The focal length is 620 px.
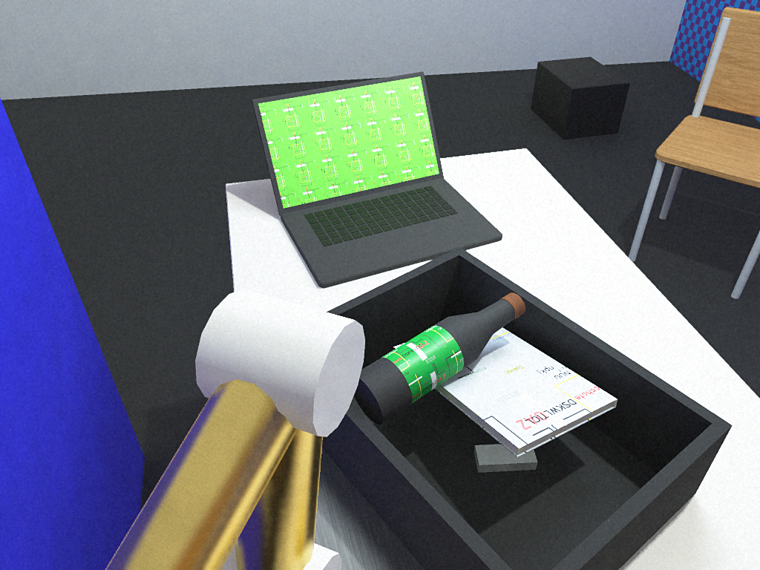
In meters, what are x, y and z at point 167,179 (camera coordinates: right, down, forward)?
(-1.018, -0.503, 2.965)

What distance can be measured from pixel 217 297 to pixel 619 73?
312.6 cm

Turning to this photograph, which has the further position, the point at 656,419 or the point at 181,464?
the point at 656,419

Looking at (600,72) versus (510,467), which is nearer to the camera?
(510,467)

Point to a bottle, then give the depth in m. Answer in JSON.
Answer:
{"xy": [430, 358], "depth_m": 0.672}

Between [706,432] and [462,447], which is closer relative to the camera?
[706,432]

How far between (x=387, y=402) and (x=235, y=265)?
501mm

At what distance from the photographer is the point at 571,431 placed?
0.767 m

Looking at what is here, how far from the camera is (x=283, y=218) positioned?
1141mm

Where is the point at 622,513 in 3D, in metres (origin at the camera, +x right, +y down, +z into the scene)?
(0.216, 0.203, 0.552)

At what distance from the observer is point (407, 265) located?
1.040 metres

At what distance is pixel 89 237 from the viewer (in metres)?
2.588

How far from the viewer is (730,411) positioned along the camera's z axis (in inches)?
31.27

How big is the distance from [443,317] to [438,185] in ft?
1.321

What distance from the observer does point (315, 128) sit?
115.9 cm

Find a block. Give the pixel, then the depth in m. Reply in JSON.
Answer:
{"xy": [502, 459], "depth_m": 0.718}

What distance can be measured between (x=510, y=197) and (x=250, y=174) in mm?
2030

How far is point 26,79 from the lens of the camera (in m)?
3.708

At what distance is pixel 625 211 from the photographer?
2.708m
